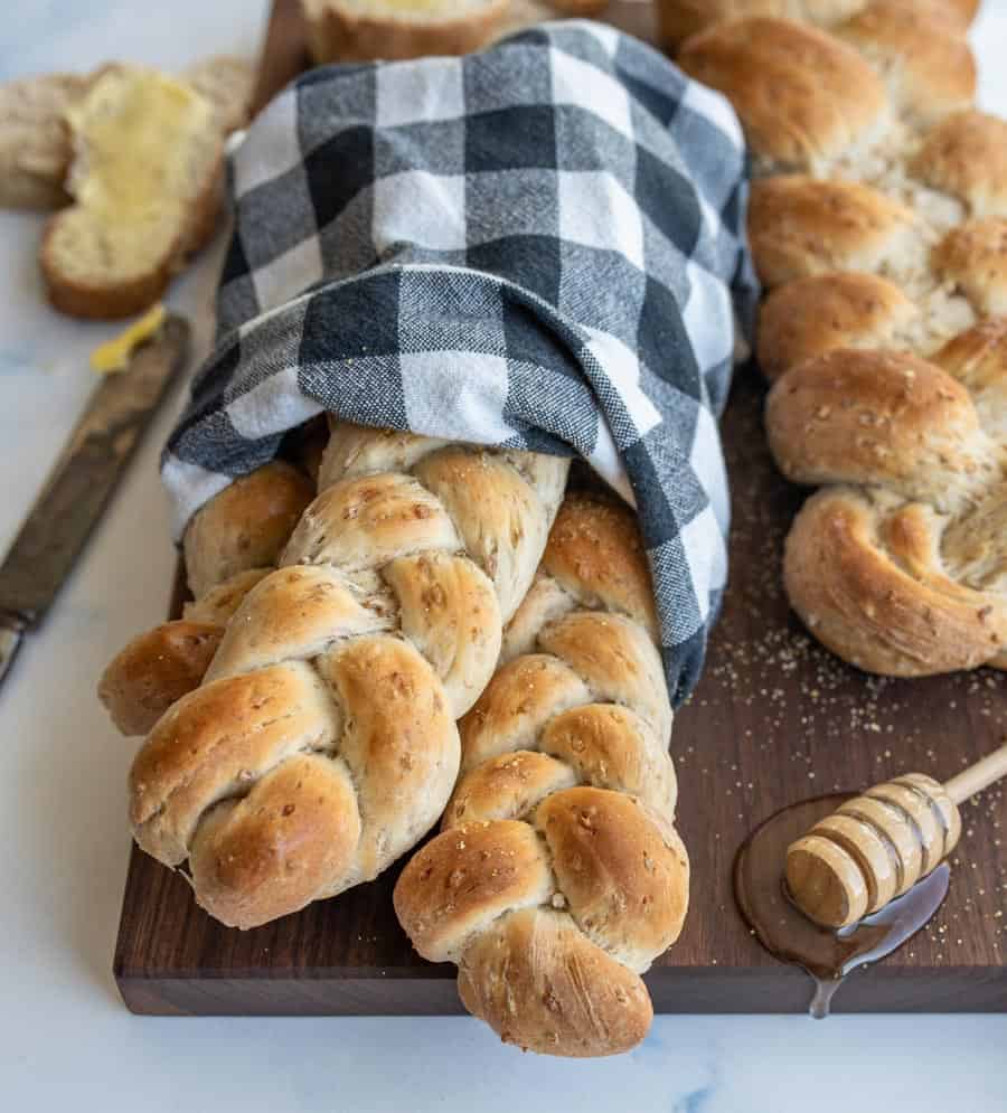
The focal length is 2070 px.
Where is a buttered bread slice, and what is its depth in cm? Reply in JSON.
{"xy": [132, 192], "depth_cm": 81.7}
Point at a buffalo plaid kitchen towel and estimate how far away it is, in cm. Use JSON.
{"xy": [498, 283], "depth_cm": 61.6}
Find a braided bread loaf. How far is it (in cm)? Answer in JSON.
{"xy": [561, 810], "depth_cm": 56.2}
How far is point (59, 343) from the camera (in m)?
0.79
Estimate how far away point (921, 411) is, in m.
0.67
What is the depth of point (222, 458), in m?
0.63
